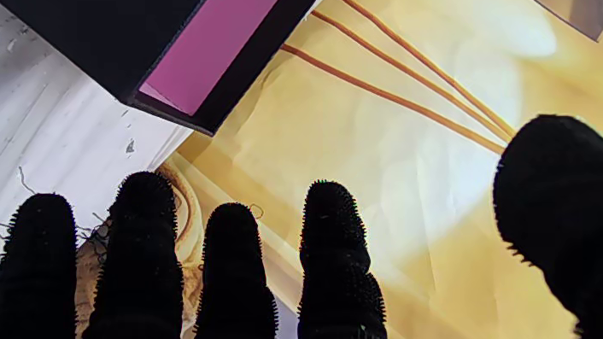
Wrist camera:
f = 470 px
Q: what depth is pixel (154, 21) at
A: 4.5 inches.
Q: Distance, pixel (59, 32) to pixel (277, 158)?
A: 19.9 inches.
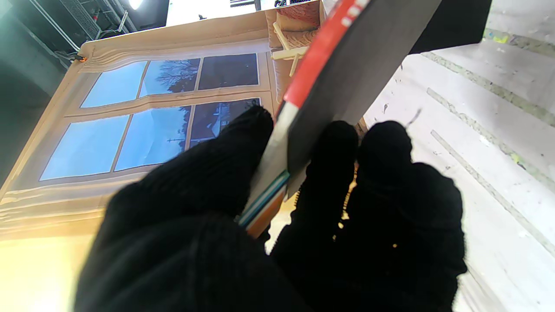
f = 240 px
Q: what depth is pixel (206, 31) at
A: 41.9 inches.
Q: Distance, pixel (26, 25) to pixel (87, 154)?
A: 104.4 inches.
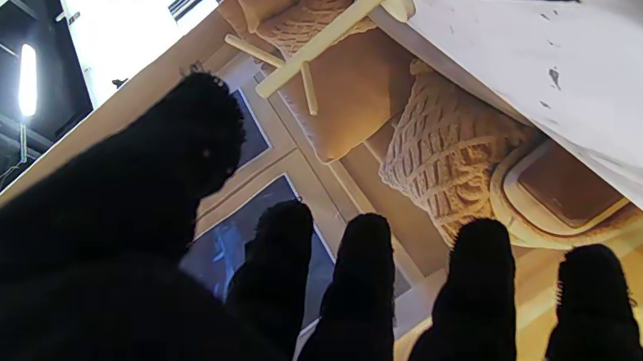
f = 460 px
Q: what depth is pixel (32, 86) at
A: 146.5 inches.
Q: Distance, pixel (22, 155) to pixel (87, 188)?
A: 160.5 inches.
